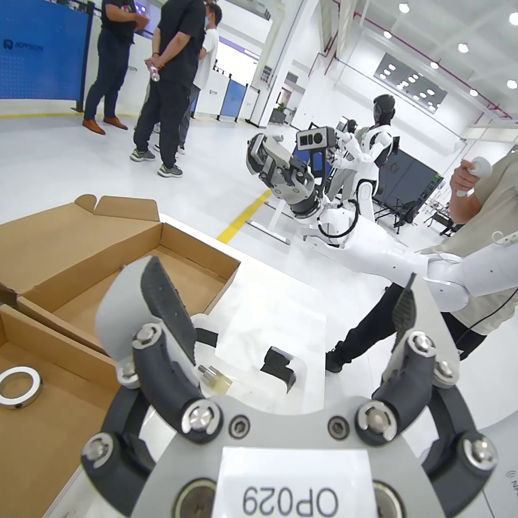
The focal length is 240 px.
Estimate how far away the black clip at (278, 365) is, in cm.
40.4
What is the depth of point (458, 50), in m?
4.465
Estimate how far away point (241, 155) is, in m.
4.065
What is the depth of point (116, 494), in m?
0.052
